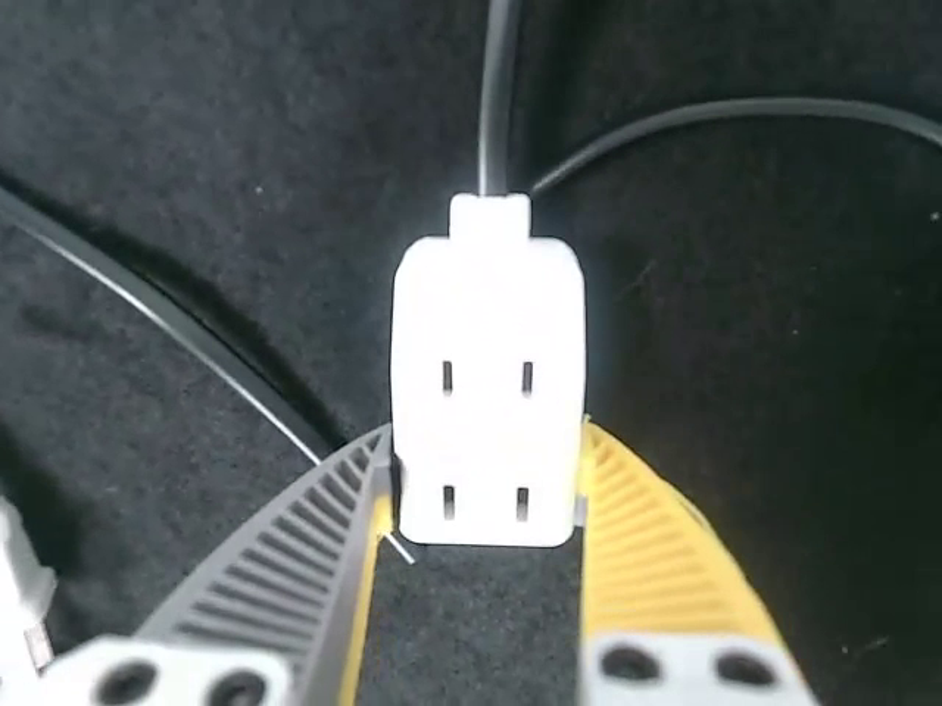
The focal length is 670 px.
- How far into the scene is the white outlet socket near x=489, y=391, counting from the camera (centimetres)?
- 9.8 cm.
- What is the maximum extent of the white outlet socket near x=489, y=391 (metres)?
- 0.054 m.
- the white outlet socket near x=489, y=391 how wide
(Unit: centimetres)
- 2.9 cm.
